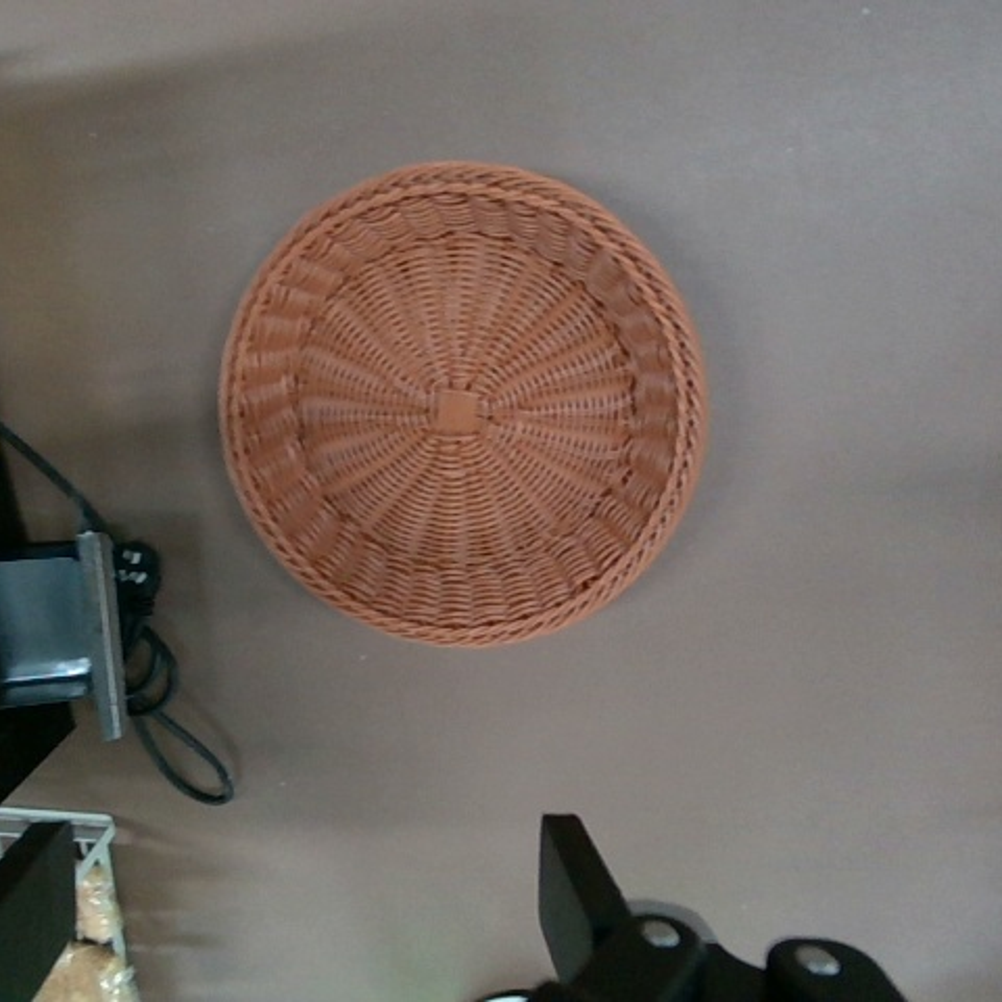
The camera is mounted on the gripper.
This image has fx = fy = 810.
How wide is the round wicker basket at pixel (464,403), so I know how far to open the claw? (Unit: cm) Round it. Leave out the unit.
29
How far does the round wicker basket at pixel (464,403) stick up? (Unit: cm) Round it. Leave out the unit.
6
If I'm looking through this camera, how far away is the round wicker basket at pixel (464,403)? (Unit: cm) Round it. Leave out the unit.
52
